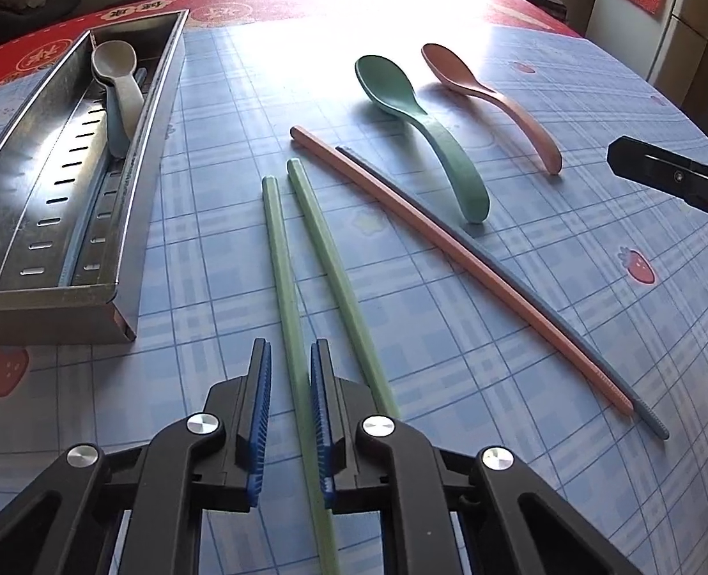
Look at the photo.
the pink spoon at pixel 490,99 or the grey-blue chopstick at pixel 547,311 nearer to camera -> grey-blue chopstick
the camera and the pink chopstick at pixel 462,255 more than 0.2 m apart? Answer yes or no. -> no
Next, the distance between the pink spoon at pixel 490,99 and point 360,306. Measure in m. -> 0.186
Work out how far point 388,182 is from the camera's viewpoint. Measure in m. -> 0.188
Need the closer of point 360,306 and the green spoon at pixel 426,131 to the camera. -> point 360,306
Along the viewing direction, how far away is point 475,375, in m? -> 0.142
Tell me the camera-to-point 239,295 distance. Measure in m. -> 0.148
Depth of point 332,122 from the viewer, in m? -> 0.223
